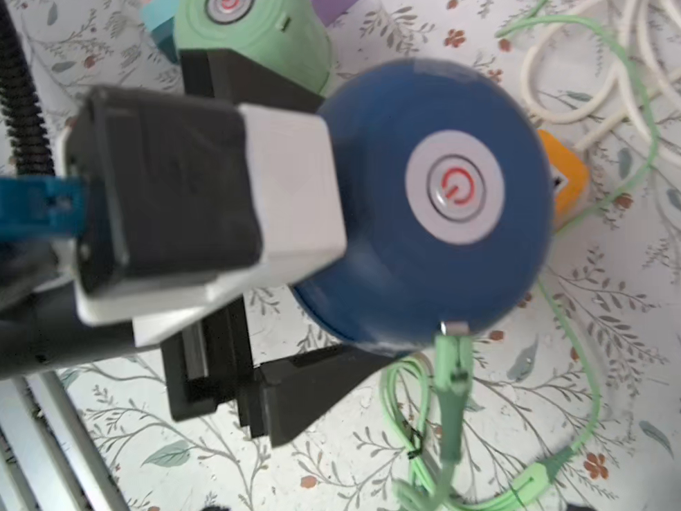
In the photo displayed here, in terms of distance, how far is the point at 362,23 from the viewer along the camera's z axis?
0.39 m

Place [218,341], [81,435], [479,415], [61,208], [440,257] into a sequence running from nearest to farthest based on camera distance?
[61,208]
[440,257]
[218,341]
[479,415]
[81,435]

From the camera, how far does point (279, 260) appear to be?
0.319 feet

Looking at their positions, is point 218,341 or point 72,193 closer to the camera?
point 72,193

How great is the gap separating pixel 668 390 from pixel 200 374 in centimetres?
26.3

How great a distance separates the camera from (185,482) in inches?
12.44

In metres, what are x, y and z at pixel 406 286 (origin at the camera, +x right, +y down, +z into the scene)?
(0.018, 0.008, 0.120)

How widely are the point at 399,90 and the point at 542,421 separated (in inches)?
8.89

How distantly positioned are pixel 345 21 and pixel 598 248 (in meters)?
0.27

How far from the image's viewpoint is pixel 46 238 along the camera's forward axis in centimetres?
9.3

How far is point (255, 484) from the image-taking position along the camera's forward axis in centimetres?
30.4

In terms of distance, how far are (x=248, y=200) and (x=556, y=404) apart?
0.824 feet

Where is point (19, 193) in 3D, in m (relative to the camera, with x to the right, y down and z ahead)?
(-0.054, -0.010, 0.088)

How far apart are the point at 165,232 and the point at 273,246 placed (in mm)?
20

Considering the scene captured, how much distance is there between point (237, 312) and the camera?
0.563ft

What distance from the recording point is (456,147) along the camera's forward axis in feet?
0.41

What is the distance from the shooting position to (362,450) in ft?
0.96

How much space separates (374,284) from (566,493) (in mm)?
220

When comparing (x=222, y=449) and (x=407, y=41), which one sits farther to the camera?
(x=407, y=41)

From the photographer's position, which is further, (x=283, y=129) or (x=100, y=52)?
(x=100, y=52)

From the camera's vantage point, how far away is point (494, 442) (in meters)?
0.27

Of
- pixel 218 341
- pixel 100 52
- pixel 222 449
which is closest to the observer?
pixel 218 341

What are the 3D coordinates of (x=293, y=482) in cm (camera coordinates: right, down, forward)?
(-2.9, 13.5, 29.8)
